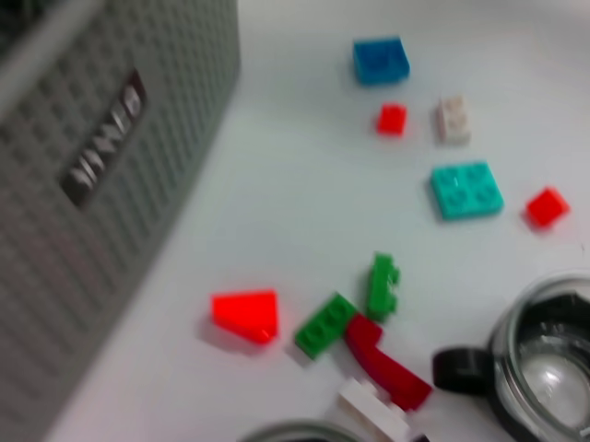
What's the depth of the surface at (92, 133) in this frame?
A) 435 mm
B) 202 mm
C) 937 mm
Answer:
B)
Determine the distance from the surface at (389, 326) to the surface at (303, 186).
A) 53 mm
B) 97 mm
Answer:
B)
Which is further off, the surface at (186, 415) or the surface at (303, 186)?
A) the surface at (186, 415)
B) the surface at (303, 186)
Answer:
B)
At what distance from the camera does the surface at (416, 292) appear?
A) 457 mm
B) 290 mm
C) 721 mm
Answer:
B)
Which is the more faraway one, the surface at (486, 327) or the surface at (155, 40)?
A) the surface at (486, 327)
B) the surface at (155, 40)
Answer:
A)
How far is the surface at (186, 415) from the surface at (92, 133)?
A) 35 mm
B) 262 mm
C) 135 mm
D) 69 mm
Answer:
C)
